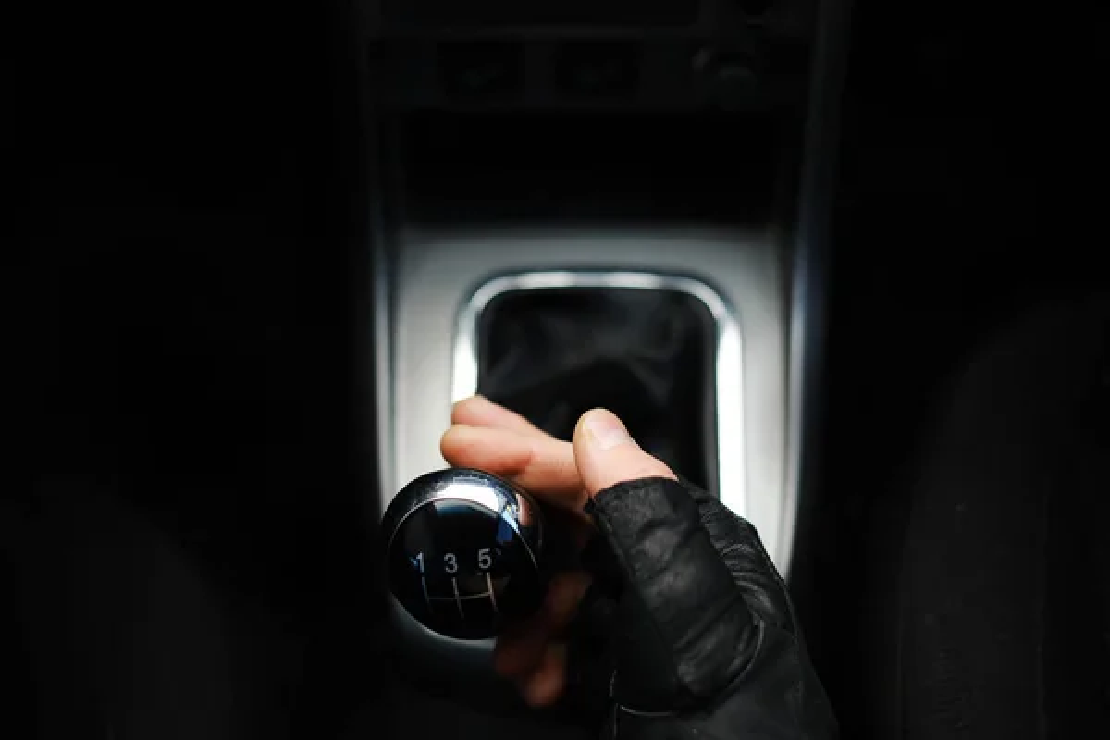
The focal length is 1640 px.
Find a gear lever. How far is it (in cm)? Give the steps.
Position in the image: (463, 555)
Edge pixels: (452, 468), (472, 653)
Span in the image = sqrt((472 - 452)**2 + (653 - 468)**2) = 186 px
True span ~ 5.5 cm
Distance from the camera = focal length * true span / span in the image = 1640 * 5.5 / 186 = 48.5 cm
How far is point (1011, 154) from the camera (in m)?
0.625
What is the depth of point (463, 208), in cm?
64.9
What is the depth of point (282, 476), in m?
0.577
